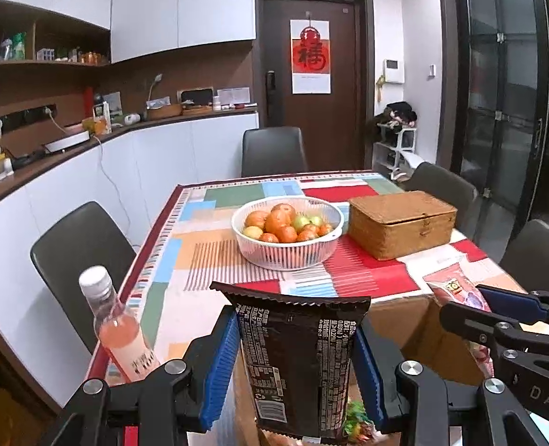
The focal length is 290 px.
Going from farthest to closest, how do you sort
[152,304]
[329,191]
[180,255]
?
[329,191] > [180,255] > [152,304]

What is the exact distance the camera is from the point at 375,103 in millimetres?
2198

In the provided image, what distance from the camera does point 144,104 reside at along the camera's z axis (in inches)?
77.71

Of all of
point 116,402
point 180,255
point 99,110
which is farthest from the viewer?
point 99,110

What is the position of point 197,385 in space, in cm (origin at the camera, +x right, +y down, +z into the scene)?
(-2.4, 4.7, 7.3)

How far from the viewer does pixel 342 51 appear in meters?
2.143

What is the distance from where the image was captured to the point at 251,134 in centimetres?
173.1

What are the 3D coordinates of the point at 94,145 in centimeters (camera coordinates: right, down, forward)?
(-93.9, -41.2, 126.5)

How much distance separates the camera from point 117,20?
1.421 m

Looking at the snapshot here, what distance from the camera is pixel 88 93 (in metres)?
1.746

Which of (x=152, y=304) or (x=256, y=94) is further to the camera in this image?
(x=256, y=94)

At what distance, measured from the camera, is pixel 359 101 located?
7.623 ft

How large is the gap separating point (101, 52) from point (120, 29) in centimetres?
35.8

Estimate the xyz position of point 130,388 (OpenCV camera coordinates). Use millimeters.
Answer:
(-45, 50, 71)

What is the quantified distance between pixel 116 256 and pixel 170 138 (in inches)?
49.13

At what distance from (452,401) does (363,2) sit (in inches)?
106.01

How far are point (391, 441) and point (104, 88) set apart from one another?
2.565m

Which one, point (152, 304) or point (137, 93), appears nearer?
point (152, 304)

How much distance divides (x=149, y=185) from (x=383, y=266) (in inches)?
72.38

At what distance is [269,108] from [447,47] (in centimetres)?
148.8

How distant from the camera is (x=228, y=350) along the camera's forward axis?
0.097m

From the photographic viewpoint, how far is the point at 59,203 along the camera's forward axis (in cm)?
95.4

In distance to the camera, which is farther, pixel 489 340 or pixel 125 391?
pixel 489 340
